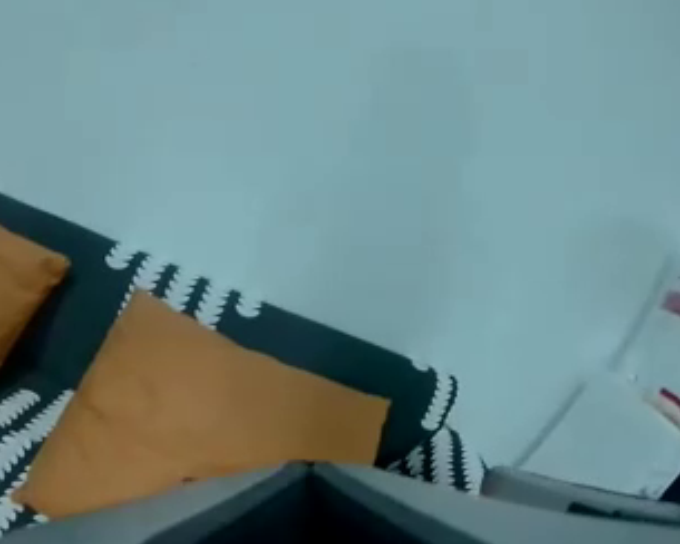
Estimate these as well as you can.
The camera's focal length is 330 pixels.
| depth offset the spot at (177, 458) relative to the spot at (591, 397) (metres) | -0.406 |
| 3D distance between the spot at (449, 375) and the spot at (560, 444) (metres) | 0.459 |
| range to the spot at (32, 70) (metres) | 0.465 |
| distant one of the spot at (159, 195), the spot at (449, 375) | spot at (449, 375) |
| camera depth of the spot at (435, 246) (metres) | 0.663 |
